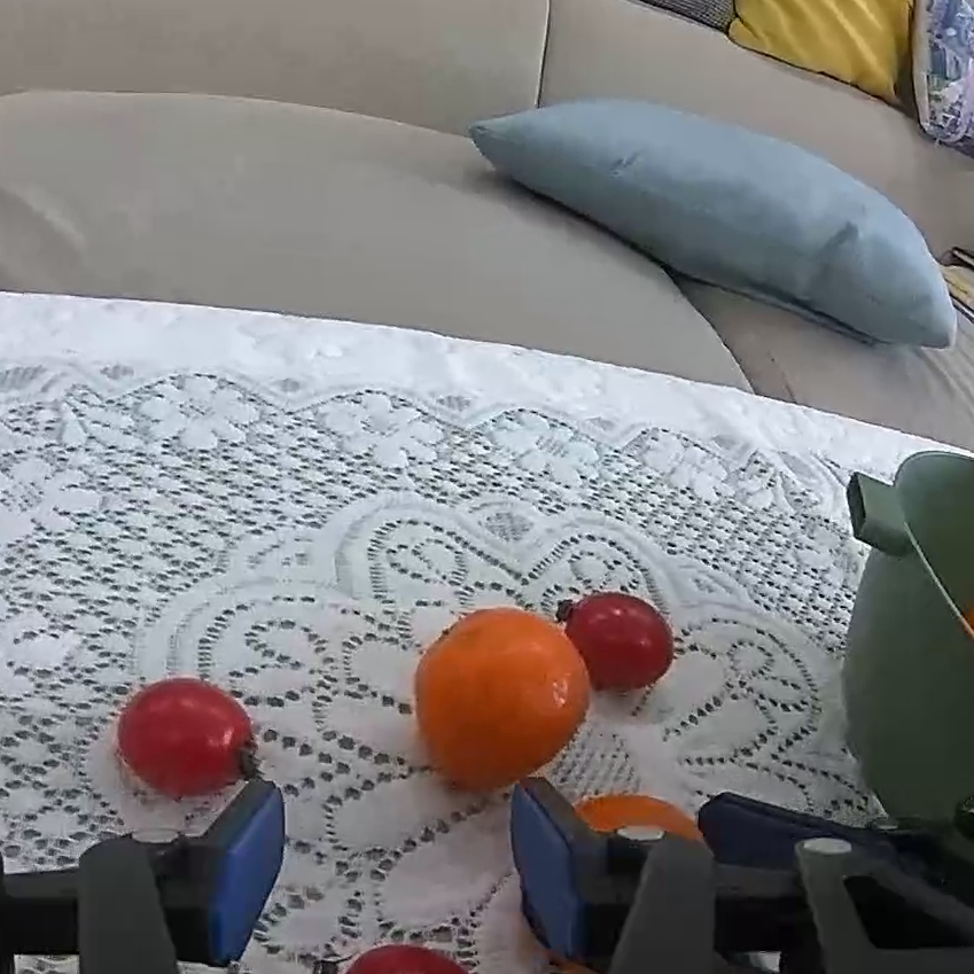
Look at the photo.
Turning the camera which way, right or left, would fail to move the light blue pillow at (738, 209) toward the centre of the frame?
left
If the arm adds an item to the left end of the row formed by the orange at (503, 686) and the small red tomato at (184, 732), which one does it go next to, the orange at (503, 686) or the small red tomato at (184, 732)?
the small red tomato
Would rotating the camera to the left push the small red tomato at (184, 732) further from the centre of view?
no
In a smallest-to-largest lineup, would putting the light blue pillow at (738, 209) after the small red tomato at (184, 732) be a mistake?
no
To get the bowl at (942, 732) out of the picture by the longest sideways route, do I slide it left or right?
left
